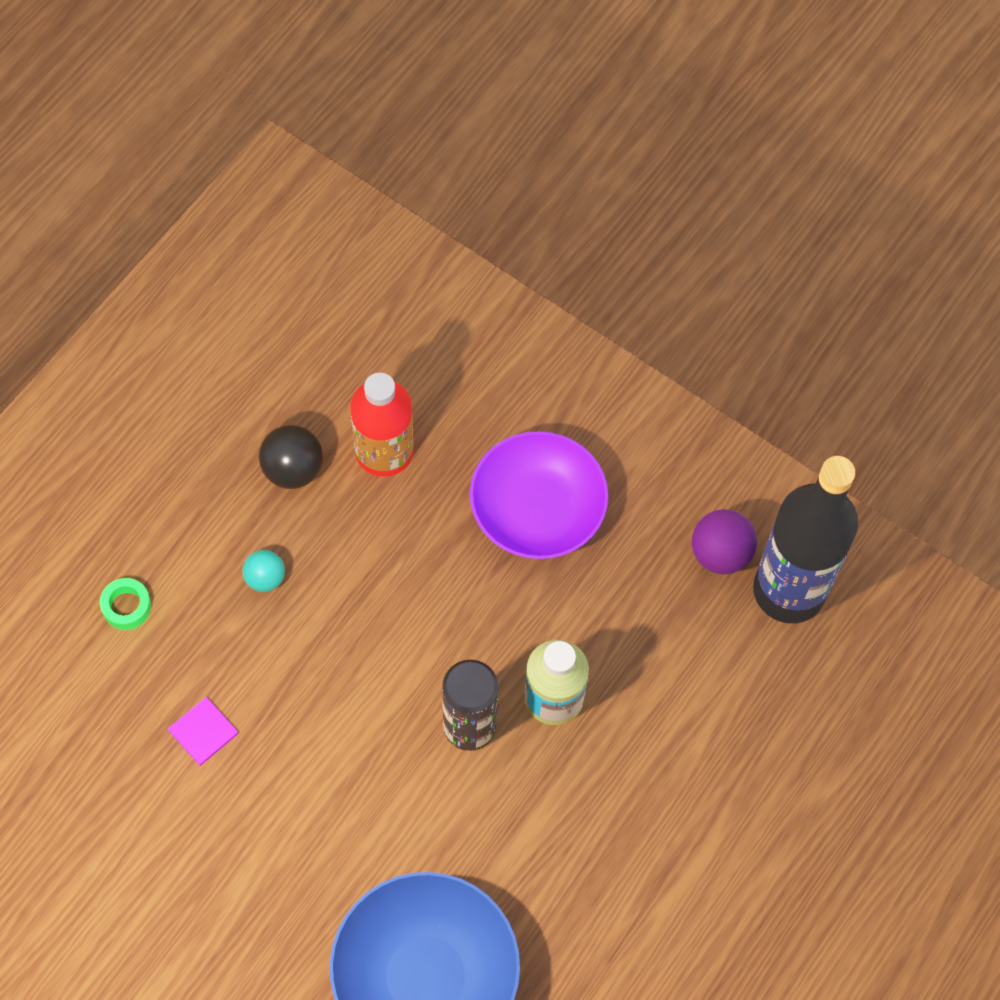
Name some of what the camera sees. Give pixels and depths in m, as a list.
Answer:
- bottle (556, 682): 2.033 m

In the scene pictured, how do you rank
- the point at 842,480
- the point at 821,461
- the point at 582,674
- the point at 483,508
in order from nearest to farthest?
the point at 842,480, the point at 582,674, the point at 483,508, the point at 821,461

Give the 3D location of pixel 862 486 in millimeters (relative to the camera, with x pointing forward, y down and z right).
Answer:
(3009, -19, 515)

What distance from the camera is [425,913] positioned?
6.674 ft

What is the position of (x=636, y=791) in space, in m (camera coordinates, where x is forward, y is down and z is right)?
(2.099, 0.289, 0.135)

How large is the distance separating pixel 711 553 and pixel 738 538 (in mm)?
31

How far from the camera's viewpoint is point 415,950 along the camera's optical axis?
202.9 centimetres

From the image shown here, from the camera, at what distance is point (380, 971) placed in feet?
6.626

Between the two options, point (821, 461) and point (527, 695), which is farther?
point (821, 461)

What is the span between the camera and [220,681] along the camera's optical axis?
84.05 inches

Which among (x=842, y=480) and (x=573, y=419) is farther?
(x=573, y=419)

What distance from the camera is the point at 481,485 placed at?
2.200 m

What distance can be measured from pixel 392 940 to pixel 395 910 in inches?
1.18

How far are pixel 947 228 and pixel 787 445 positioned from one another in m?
0.444

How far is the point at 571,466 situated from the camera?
222.0cm

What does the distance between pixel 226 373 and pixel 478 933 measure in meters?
0.661

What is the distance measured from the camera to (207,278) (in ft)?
7.593

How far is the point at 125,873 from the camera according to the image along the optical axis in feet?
6.748
